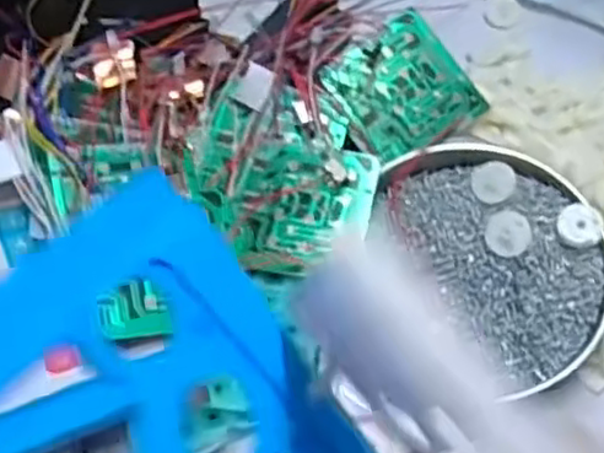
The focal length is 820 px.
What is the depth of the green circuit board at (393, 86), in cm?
45.1
